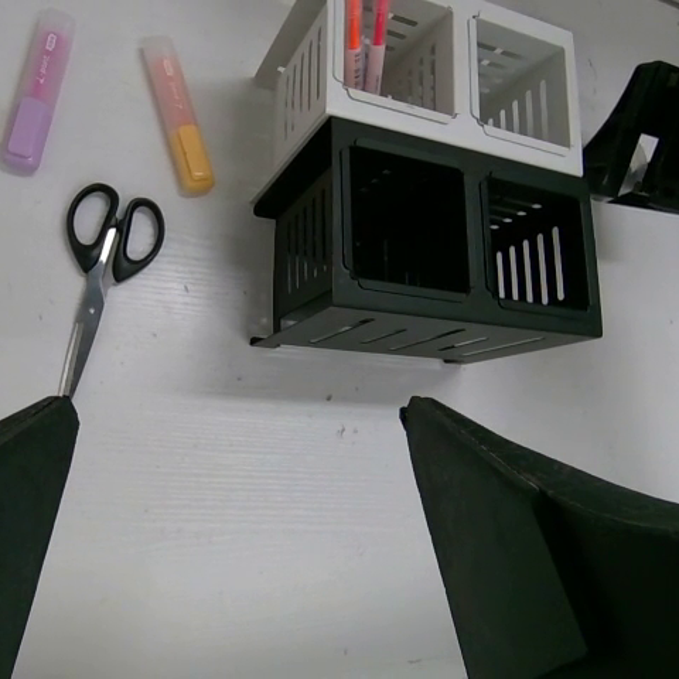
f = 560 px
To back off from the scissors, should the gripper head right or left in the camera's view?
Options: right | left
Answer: right
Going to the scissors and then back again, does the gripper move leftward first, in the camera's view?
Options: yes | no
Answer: yes
